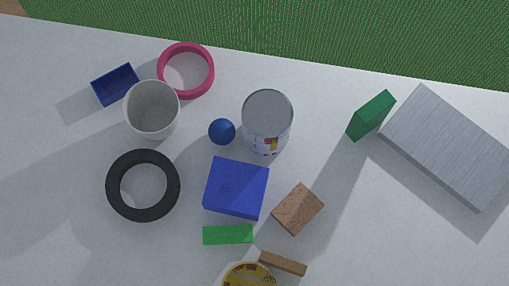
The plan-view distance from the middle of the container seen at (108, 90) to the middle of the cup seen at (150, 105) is 91 mm.
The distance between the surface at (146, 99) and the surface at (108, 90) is 76 mm.
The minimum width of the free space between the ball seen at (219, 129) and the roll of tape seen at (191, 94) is 54 mm.
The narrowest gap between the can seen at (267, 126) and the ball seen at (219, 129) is 10 mm.
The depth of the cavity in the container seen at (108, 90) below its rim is 22 mm.
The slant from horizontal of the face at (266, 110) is 0 deg.
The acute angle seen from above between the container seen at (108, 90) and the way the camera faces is 59 deg.
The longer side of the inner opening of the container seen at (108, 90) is 65 mm.
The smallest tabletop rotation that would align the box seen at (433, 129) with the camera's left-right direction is 41 deg.
